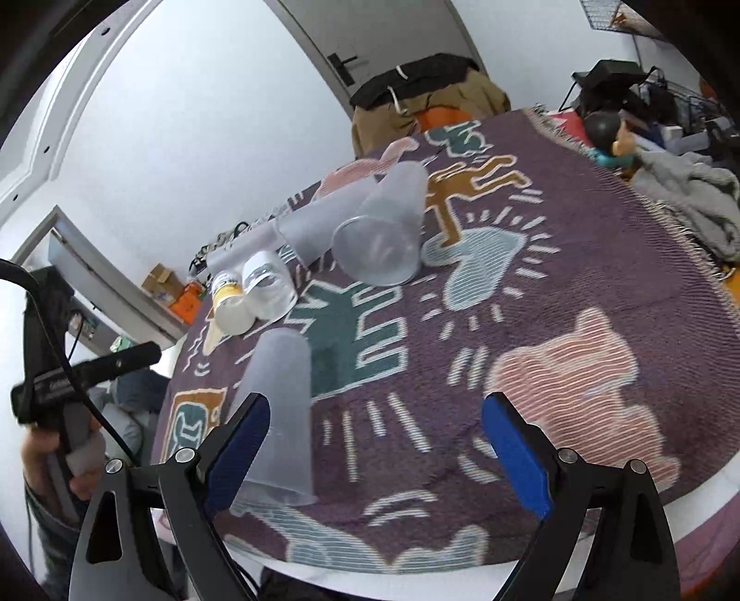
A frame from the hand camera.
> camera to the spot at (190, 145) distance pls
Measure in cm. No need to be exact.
approx. 138 centimetres
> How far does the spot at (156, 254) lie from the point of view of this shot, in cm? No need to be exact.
approx. 204 centimetres
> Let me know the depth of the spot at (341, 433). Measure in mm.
approx. 226 millimetres
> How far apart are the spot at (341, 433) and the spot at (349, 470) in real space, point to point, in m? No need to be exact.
approx. 0.03 metres
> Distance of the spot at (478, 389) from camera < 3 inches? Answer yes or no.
no
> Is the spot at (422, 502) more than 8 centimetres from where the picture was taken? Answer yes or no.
yes
